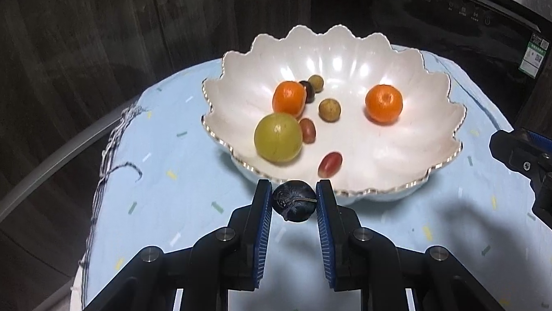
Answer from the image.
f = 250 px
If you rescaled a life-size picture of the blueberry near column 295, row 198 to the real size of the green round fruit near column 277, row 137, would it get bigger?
yes

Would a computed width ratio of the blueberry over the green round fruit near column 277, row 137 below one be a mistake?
no

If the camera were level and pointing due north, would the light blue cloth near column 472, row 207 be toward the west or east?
east

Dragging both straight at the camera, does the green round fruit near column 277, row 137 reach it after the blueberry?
yes

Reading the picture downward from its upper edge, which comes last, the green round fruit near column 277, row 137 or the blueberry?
the blueberry

